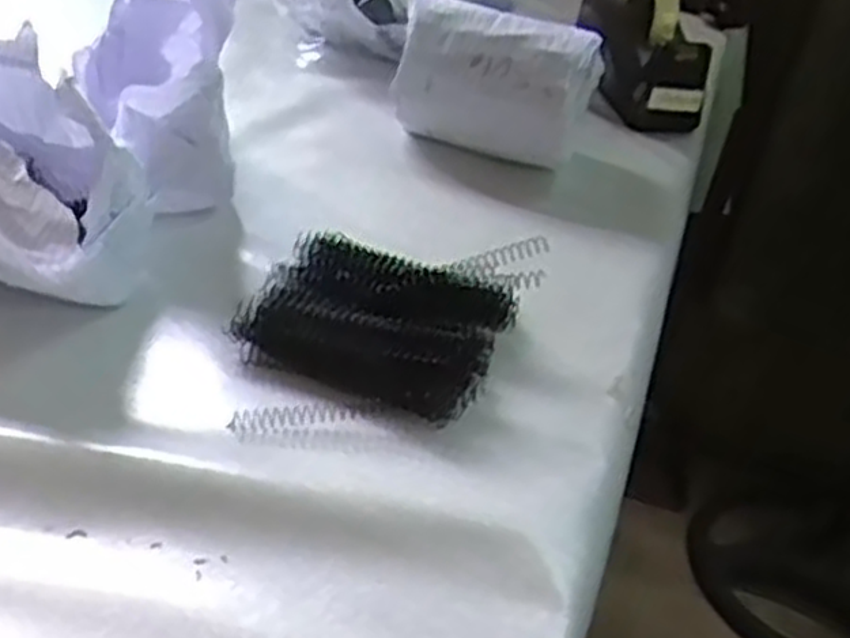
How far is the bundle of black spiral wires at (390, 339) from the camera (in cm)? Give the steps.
Opposite edges: (244, 302), (483, 382)
Physical size ≈ 17.3 cm
Size in the image = √((483 − 244)² + (382 − 302)²) = 252 px
Focal length ≈ 970 px
Depth = focal length × physical size / size in the image = 970 × 17.3 / 252 = 66.6 cm
